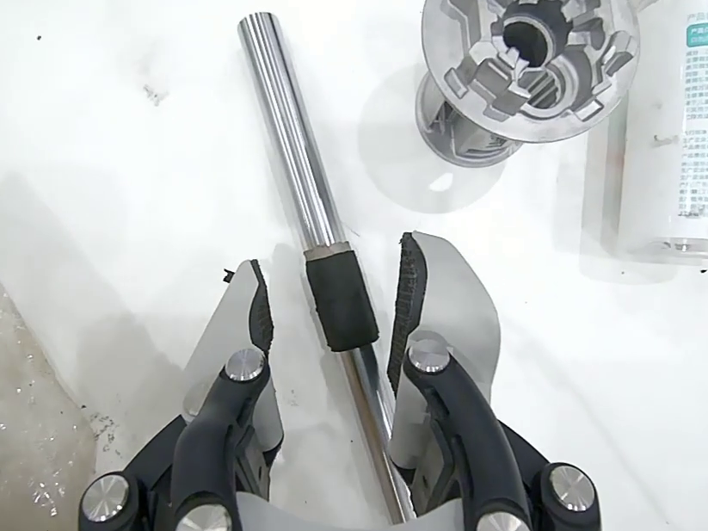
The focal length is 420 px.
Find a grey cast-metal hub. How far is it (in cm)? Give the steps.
Pixel: (535, 64)
Edge pixels: (423, 49), (638, 43)
Size in the image = √((638 − 423)² + (49 − 43)²) = 215 px
Physical size ≈ 5.6 cm
Depth = focal length × physical size / size in the image = 420 × 5.6 / 215 = 10.9 cm
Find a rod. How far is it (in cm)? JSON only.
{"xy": [260, 30], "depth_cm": 15.0}
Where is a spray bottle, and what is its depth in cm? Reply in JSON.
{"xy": [692, 131], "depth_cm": 12.2}
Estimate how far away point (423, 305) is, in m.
0.10
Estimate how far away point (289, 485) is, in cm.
15.2
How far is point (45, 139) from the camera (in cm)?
15.6
